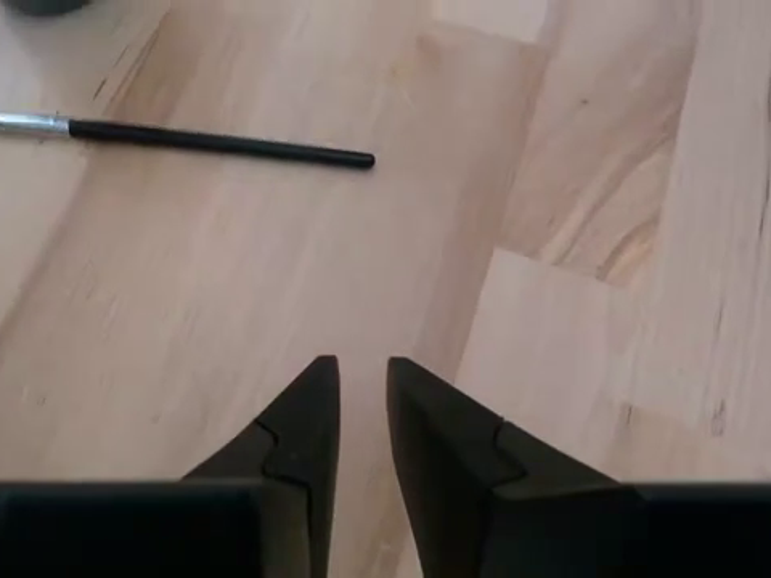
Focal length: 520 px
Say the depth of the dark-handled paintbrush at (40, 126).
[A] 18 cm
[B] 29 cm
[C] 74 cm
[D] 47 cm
A
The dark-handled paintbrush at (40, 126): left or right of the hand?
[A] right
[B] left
B
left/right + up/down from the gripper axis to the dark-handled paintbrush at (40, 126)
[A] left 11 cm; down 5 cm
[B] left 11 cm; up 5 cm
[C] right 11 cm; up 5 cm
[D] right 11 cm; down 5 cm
B
